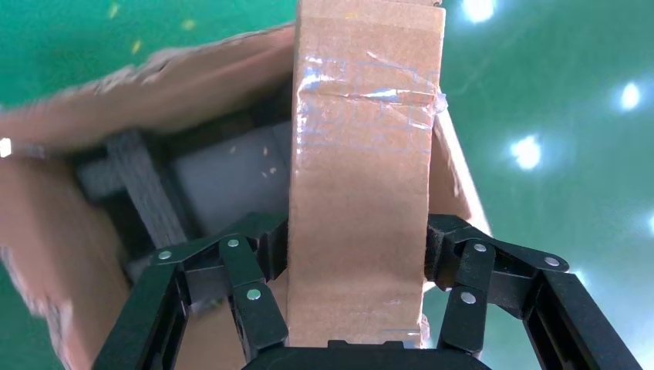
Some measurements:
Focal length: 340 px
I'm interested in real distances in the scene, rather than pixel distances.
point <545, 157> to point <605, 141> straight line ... 148 mm
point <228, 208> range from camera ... 552 mm
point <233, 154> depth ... 549 mm
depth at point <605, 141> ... 672 mm
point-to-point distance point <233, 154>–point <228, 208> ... 89 mm
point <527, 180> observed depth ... 639 mm
